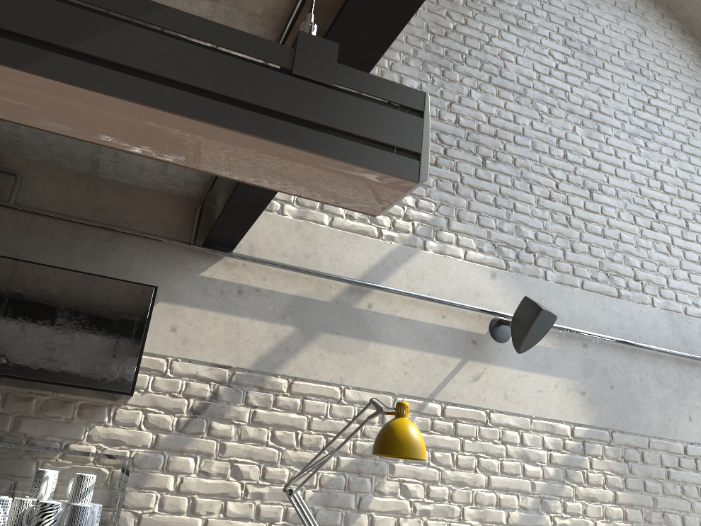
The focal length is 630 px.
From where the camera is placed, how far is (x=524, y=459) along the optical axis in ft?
10.9

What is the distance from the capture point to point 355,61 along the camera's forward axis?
59.2 inches

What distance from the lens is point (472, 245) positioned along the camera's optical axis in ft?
11.7

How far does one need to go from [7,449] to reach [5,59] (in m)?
2.33

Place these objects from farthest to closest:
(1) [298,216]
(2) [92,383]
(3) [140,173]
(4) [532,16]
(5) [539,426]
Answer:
(4) [532,16], (5) [539,426], (1) [298,216], (3) [140,173], (2) [92,383]

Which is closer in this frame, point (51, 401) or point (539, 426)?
point (51, 401)

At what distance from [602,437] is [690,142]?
2350 millimetres

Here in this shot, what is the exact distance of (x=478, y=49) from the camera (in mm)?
3987

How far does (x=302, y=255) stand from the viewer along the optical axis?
3149mm

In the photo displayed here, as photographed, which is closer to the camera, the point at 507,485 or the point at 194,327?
the point at 194,327

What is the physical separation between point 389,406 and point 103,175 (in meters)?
1.74

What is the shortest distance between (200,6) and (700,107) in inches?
171

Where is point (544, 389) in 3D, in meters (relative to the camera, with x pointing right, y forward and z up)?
(1.07, 3.49, -0.69)

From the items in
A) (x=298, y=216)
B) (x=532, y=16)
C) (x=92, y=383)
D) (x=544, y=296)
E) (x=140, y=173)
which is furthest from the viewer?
(x=532, y=16)

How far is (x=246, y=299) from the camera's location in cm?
298

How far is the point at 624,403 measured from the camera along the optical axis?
3.67m

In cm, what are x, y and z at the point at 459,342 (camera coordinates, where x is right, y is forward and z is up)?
(58, 336, -42)

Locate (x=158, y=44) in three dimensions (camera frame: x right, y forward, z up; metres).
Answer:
(-0.19, 0.61, 0.22)

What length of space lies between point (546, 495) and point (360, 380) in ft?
3.88

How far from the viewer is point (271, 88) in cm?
65

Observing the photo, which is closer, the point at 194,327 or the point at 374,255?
the point at 194,327

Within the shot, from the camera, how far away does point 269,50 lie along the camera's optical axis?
2.17 feet

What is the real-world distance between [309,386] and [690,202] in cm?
309
